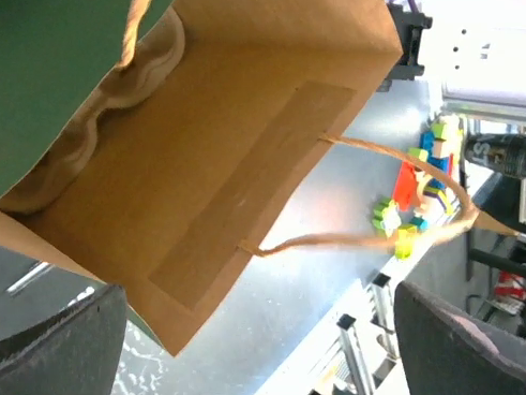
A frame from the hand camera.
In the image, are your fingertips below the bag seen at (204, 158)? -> Yes.
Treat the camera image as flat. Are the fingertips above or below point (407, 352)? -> The fingertips appear above point (407, 352) in the camera image.
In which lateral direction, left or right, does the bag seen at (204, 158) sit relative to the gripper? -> In the photo, the bag seen at (204, 158) is found to the left of the gripper.
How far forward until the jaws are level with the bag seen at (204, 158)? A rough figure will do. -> Looking down the gripper's axis, the fingertips are behind the bag seen at (204, 158) by 0.14m.
